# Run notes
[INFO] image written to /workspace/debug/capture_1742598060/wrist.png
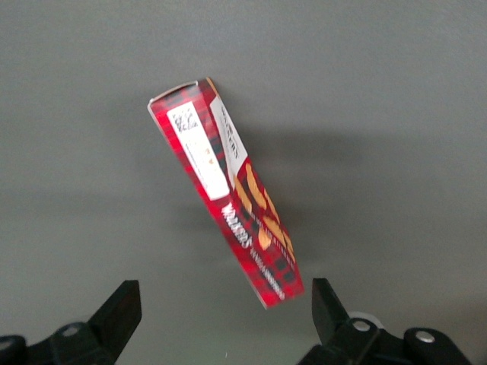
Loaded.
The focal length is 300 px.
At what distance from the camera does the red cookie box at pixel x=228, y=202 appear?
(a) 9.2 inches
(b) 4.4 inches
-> (a)
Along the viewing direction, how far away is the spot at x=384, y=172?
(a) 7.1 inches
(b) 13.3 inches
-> (b)
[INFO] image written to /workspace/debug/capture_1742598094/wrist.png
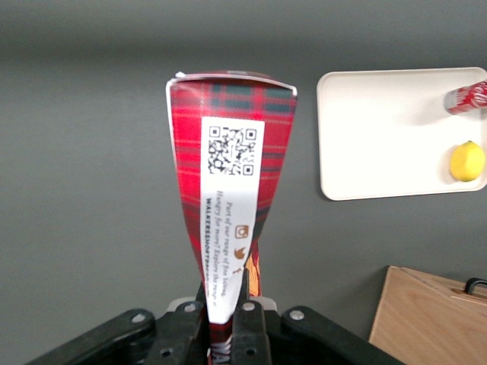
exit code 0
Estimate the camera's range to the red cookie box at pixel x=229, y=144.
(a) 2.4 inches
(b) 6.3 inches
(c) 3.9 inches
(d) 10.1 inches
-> (c)
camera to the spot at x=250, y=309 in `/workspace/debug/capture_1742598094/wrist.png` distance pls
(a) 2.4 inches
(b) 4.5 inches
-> (b)
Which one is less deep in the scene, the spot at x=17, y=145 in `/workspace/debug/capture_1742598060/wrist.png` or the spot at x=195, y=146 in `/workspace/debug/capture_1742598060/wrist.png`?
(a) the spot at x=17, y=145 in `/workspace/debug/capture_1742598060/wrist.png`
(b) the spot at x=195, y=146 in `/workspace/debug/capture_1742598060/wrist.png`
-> (b)
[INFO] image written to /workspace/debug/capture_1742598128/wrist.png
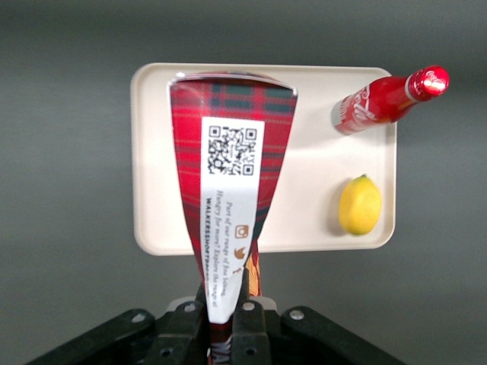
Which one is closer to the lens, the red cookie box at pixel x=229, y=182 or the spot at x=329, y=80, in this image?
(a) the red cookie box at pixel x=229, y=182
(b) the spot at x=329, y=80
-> (a)
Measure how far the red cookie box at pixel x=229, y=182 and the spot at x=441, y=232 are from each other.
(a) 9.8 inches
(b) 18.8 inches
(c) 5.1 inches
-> (b)
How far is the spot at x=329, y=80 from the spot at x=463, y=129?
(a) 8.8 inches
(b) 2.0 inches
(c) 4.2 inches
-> (a)
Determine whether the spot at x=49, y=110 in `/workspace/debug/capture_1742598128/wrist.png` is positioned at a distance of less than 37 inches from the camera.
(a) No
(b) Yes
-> (b)
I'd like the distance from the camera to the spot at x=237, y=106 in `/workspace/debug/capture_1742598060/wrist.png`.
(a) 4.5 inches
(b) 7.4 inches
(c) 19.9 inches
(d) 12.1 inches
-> (d)
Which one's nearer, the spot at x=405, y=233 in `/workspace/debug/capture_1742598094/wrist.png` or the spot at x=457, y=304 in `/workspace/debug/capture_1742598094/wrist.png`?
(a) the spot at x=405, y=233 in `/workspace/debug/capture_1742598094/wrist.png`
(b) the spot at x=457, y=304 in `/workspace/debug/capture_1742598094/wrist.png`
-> (b)
